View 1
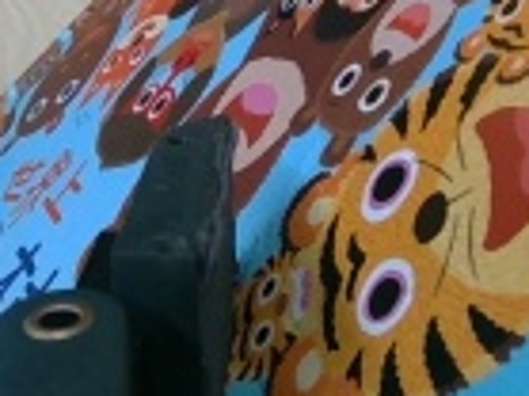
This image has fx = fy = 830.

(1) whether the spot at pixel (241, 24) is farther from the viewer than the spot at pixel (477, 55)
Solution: Yes.
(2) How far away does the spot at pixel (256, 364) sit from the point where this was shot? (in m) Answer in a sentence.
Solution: The estimated depth of the spot at pixel (256, 364) from the camera is 0.099 metres.
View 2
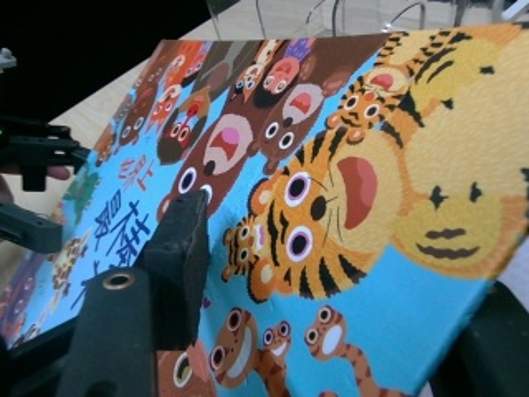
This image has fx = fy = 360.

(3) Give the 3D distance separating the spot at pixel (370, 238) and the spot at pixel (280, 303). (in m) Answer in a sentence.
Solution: Between the spot at pixel (370, 238) and the spot at pixel (280, 303), the distance is 0.026 metres.
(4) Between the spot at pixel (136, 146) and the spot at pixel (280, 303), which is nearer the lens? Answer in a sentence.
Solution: Comparing the spot at pixel (280, 303) and the spot at pixel (136, 146), the smaller distance from the camera belongs to the spot at pixel (280, 303).
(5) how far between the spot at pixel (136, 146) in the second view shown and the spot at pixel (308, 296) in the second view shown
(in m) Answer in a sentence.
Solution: The vector from the spot at pixel (136, 146) in the second view shown to the spot at pixel (308, 296) in the second view shown has a length of 0.176 metres.
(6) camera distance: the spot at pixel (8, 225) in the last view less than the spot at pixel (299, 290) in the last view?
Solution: No.
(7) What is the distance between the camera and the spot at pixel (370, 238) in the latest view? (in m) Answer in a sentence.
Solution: The spot at pixel (370, 238) in the latest view has a depth from the camera of 0.073 metres.
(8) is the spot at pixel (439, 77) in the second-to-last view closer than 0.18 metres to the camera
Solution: Yes.
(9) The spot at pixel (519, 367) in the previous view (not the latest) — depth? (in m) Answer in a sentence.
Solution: From where the picture was taken, the spot at pixel (519, 367) in the previous view (not the latest) is about 0.071 metres away.
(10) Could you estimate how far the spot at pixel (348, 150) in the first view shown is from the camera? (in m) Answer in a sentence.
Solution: The spot at pixel (348, 150) in the first view shown is at a depth of 0.115 metres.
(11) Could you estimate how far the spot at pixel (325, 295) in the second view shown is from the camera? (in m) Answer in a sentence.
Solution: Relative to the camera, the spot at pixel (325, 295) in the second view shown sits at a depth of 0.075 metres.
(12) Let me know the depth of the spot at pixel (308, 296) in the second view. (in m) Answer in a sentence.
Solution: Judging by eye, the spot at pixel (308, 296) in the second view is 0.078 metres from the camera.
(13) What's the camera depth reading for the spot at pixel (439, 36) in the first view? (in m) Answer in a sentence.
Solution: The spot at pixel (439, 36) in the first view appears at a camera distance of 0.114 metres.
